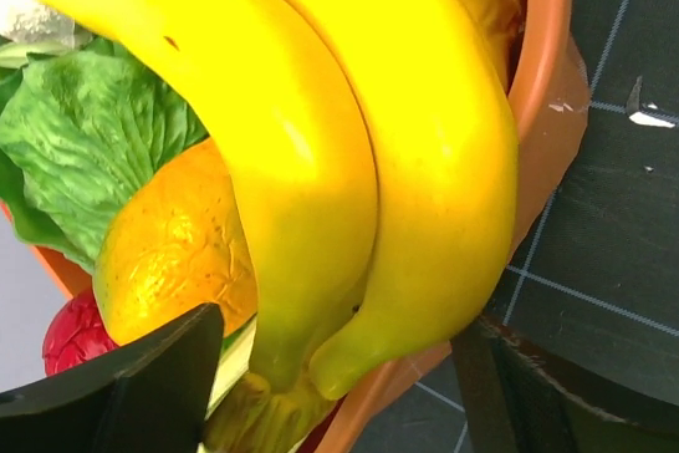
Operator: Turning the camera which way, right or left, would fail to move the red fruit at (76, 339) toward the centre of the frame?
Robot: right
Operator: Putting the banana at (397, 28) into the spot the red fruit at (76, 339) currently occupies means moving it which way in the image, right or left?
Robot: left
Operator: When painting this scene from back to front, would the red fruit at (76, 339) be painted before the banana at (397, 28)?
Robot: yes
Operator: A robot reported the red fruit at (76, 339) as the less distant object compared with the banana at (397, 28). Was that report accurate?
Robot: no
